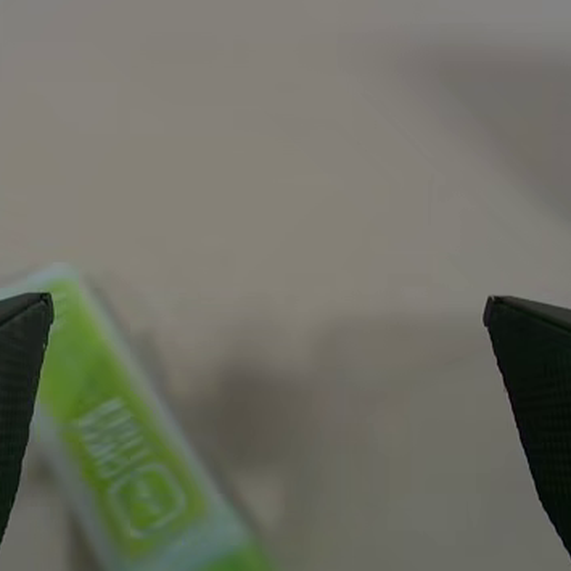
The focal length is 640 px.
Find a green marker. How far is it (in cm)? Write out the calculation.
Position in the image: (145, 494)
Opposite edges: (75, 517), (191, 448)
Apparent size = sqrt((191 - 75)^2 + (517 - 448)^2) = 135 px
Real size ≈ 2.6 cm
Depth = focal length * real size / apparent size = 640 * 2.6 / 135 = 12.3 cm
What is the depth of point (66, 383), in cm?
13.9
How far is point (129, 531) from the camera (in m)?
0.119
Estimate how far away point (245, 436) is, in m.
0.135
